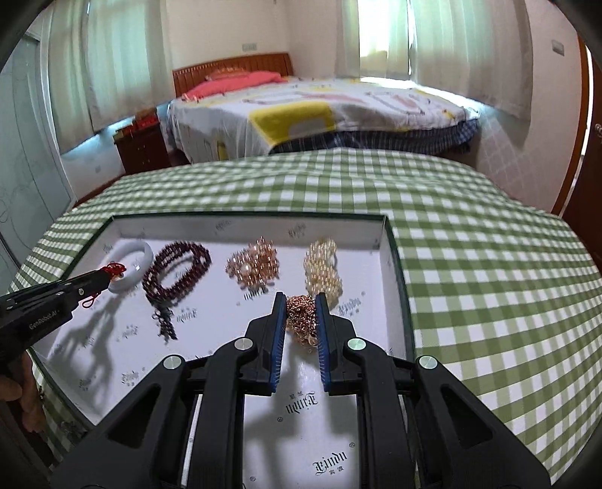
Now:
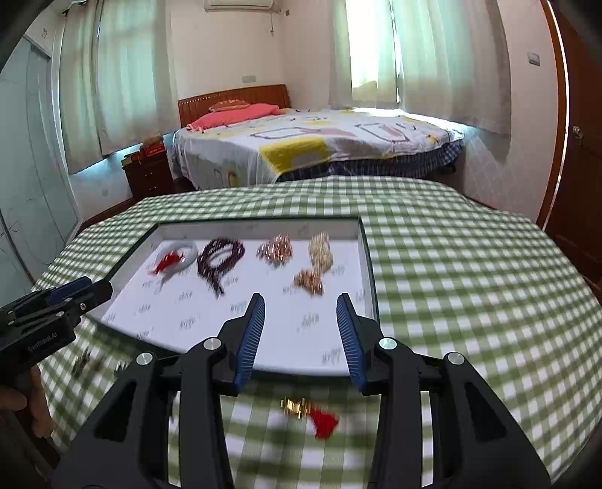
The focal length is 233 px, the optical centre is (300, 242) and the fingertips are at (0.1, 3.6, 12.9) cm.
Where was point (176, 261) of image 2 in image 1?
[118, 274]
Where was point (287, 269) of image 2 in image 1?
[268, 296]
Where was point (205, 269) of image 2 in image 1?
[155, 290]
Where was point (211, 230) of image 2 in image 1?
[173, 227]
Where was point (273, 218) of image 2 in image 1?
[255, 213]
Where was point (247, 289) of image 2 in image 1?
[207, 329]
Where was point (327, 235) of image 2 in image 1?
[333, 242]
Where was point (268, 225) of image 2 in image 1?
[248, 223]
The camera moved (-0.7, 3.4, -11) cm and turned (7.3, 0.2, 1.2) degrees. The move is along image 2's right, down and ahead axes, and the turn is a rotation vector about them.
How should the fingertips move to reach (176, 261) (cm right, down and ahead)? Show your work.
Match in image 1: (118, 274)
Lens distortion: too large to triangulate
Depth by eye: about 28.1 cm
Right of the camera: about -16.8 cm
Down from the camera: about 2.5 cm
From the fingertips = (right, down, depth) - fingertips = (-16.8, 2.5, 28.1) - (0.1, 3.6, 12.9) = (-16.9, -1.1, 15.2) cm
Is that point where the fingertips would close? no
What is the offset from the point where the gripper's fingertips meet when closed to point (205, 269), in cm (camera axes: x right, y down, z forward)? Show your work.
Match in image 1: (155, 290)
Lens distortion: too large to triangulate
Depth by eye: about 27.5 cm
Right of the camera: about -12.1 cm
Down from the camera: about 3.4 cm
From the fingertips = (right, down, depth) - fingertips = (-12.1, 3.4, 27.5) - (0.1, 3.6, 12.9) = (-12.2, -0.2, 14.6) cm
Is that point where the fingertips would close? no
